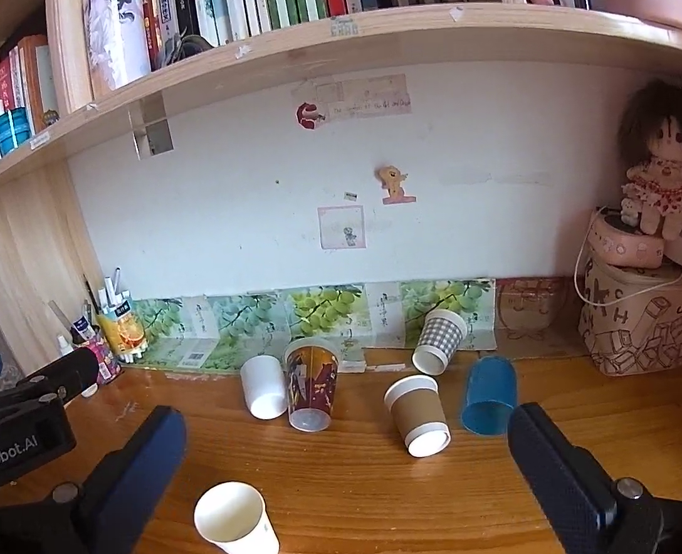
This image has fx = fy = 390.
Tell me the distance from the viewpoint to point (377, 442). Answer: 46.4 cm, roughly.
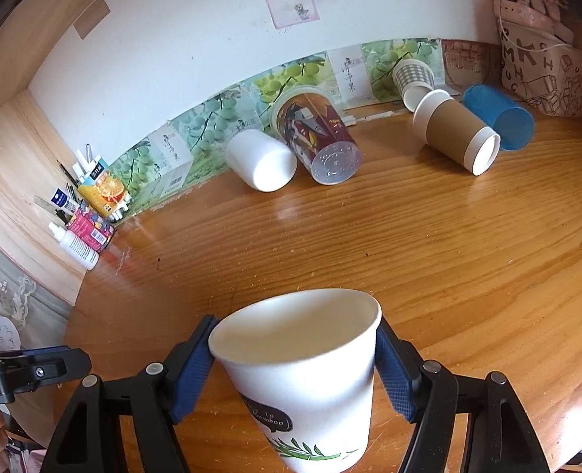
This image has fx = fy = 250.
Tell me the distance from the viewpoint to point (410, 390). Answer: 6.2 cm, roughly.
